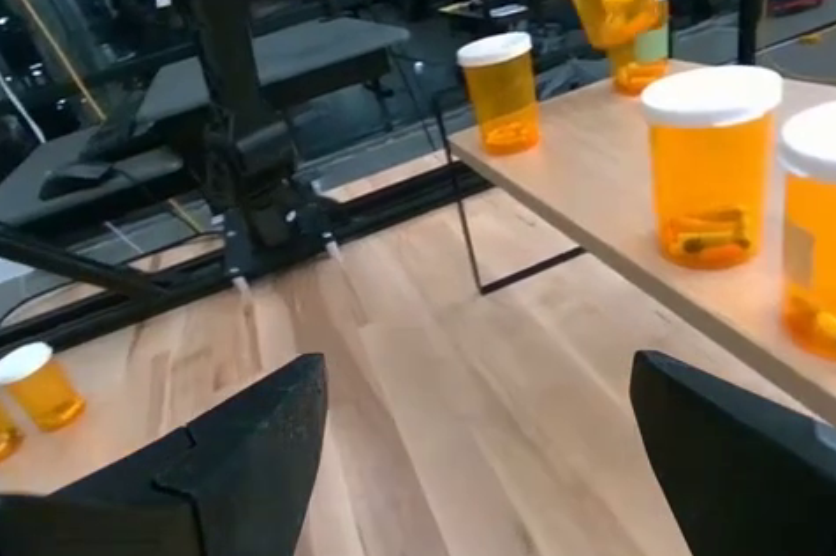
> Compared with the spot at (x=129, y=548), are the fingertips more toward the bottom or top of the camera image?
top
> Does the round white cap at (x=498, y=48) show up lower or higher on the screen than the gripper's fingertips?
higher
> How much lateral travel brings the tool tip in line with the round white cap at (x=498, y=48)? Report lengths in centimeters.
right 2.8
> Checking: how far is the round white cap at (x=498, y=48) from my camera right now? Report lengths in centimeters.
34.5
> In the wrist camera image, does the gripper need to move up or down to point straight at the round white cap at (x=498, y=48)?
up
